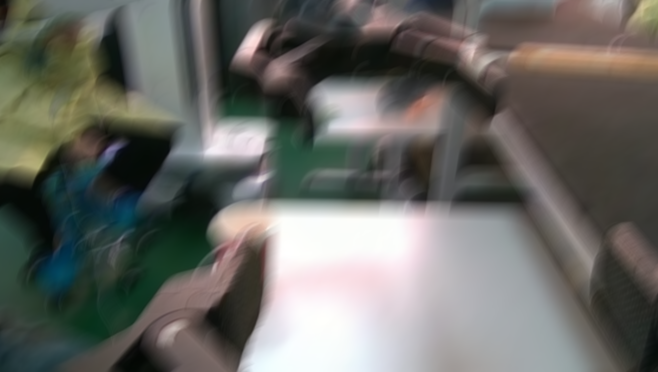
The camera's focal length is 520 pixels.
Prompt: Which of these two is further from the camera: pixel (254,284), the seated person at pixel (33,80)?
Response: seated person at pixel (33,80)

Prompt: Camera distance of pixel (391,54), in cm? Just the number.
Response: 34

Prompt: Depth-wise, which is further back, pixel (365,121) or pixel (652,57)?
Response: pixel (365,121)

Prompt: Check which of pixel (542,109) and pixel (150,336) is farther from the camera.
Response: pixel (542,109)

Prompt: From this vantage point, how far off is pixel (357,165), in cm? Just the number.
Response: 255

